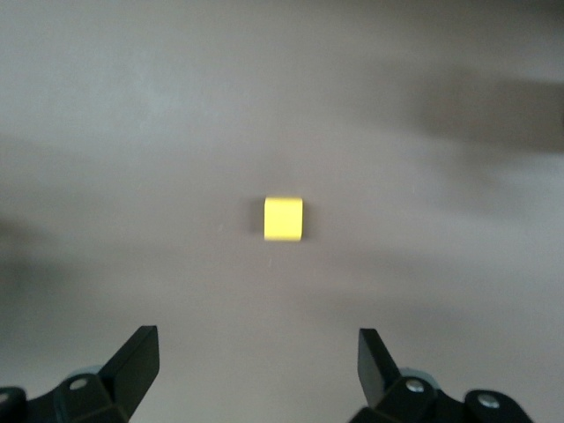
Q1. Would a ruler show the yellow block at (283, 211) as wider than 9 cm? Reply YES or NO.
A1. NO

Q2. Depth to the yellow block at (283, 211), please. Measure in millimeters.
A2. 442

